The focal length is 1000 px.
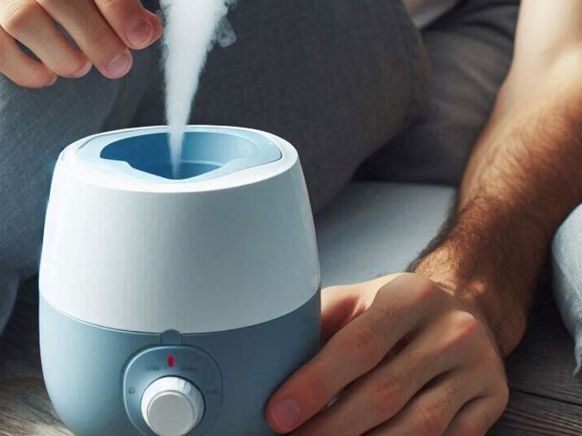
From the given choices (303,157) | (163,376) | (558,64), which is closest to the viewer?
(163,376)

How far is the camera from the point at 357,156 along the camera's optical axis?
1089 millimetres

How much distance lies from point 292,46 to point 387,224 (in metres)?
0.23

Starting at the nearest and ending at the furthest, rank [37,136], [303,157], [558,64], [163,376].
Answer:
[163,376] → [37,136] → [303,157] → [558,64]

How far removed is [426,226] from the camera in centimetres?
110

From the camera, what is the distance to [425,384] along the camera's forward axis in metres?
0.72

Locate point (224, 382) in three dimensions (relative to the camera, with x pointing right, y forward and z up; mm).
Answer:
(-42, 640, -104)

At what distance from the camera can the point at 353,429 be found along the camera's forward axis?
68cm

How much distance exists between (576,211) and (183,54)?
0.43 m

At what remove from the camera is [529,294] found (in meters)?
0.95

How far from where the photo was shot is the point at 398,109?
112 cm

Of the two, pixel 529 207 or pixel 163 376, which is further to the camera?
pixel 529 207

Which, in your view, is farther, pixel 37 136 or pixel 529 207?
pixel 529 207

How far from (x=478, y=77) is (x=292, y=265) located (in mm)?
747

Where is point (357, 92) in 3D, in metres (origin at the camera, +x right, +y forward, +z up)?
(0.07, 1.05, 0.13)

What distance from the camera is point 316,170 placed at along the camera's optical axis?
104 centimetres

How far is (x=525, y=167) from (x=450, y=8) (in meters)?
0.38

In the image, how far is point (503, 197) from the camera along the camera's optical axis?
105 cm

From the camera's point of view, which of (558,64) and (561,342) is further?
(558,64)

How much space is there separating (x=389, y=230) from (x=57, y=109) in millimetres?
398

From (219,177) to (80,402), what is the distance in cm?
18

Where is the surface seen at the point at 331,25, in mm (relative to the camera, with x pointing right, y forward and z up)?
(42, 1029, 198)

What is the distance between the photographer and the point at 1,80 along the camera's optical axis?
32.9 inches
